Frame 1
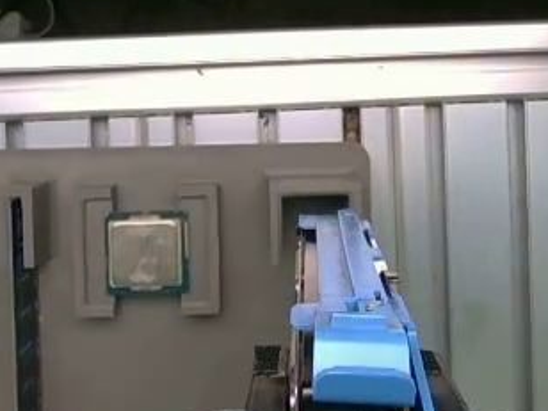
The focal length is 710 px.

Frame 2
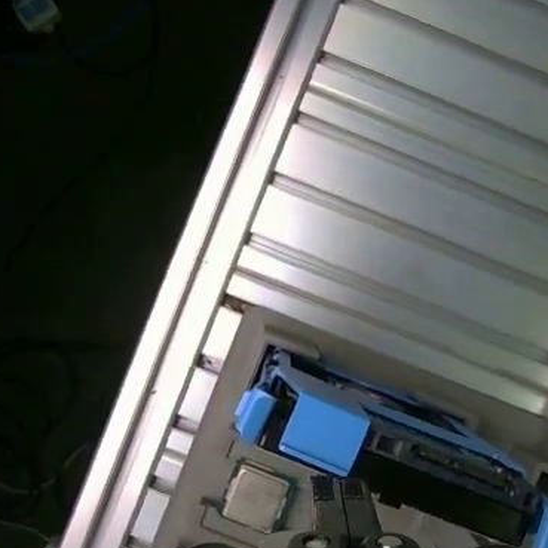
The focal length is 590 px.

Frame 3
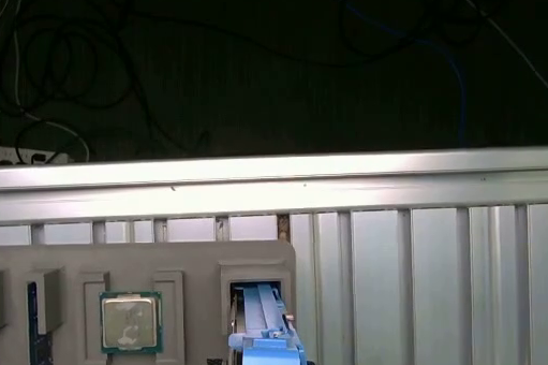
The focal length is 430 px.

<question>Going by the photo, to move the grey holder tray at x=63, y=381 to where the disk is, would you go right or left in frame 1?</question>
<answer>right</answer>
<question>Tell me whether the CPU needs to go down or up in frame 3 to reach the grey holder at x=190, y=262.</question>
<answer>up</answer>
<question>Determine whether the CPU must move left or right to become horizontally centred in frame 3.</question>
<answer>right</answer>
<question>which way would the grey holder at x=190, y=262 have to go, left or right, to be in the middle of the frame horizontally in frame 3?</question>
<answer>right</answer>
